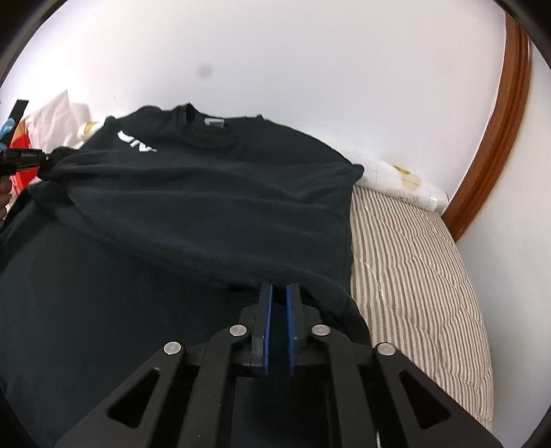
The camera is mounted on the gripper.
Q: How far is the spot at pixel (247, 196) to the black shirt at pixel (214, 192)?
A: 1.4 inches
Q: Give a pixel on the striped bed, and its distance along the optical axis in inches.
A: (413, 261), 9.2 inches
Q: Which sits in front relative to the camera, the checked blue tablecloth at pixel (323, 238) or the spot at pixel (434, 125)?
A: not in this picture
